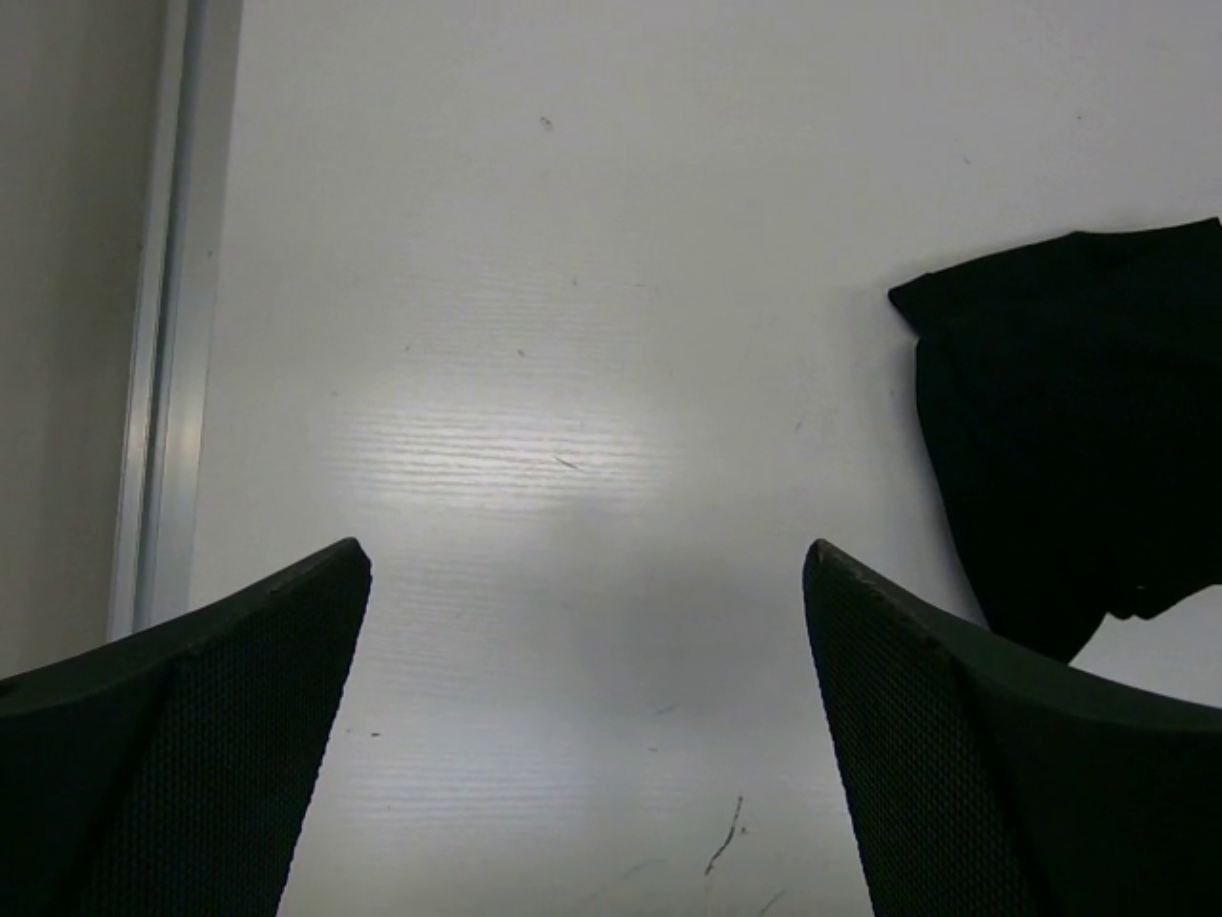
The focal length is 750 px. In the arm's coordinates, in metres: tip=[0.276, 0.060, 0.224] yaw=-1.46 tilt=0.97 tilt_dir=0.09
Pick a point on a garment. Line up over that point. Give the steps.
Garment: at (1072, 348)
Going straight down, the gripper lands at: (582, 539)
Error right in the picture ≈ 0.241 m
Error up in the picture ≈ 0.096 m
Picture right, in the arm's axes = (cos(yaw), sin(yaw)) = (cos(-1.46), sin(-1.46)) = (0.111, -0.994)
Picture up, in the arm's axes = (-sin(yaw), cos(yaw)) = (0.994, 0.111)
Move = error right * picture right + error up * picture up = 0.241 * (0.111, -0.994) + 0.096 * (0.994, 0.111) = (0.122, -0.229) m
Target = tip + move = (0.276, 0.060) + (0.122, -0.229) = (0.398, -0.169) m
Length of the move = sqrt(0.122^2 + (-0.229)^2) = 0.259 m
Lined up to begin with (within 0.02 m)? 0.259 >= 0.02, so no
